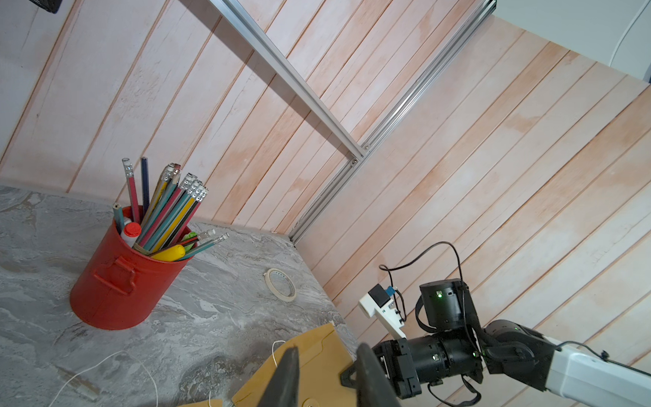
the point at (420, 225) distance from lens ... 762 millimetres
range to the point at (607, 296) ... 552 millimetres
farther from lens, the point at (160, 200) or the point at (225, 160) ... the point at (225, 160)
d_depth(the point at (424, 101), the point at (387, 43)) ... 153 millimetres
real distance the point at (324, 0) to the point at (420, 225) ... 582 millimetres
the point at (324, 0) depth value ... 505 millimetres
